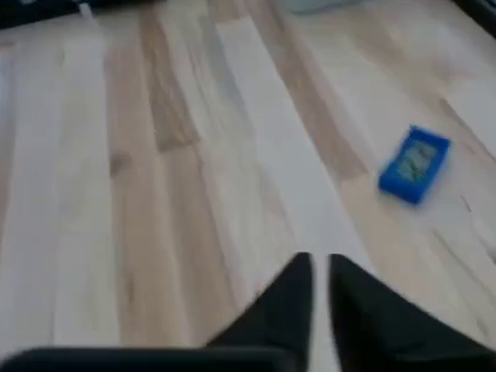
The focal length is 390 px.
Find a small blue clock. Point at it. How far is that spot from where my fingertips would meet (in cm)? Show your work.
Where the fingertips would meet: at (321, 270), depth ≈ 10.9 cm
Small blue clock: at (408, 175), depth ≈ 29.7 cm
Forward = object depth - fingertip depth = 29.7 - 10.9 = 18.8 cm
Right of the fingertips ≈ 8.4 cm
Down from the fingertips ≈ -4.0 cm
Straight-line distance = √(forward² + right² + down²) = √(18.8² + 8.4² + (-4.0)²) = 21.0 cm
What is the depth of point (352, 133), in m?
0.342
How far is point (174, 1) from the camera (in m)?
0.498
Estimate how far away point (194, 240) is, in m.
0.291
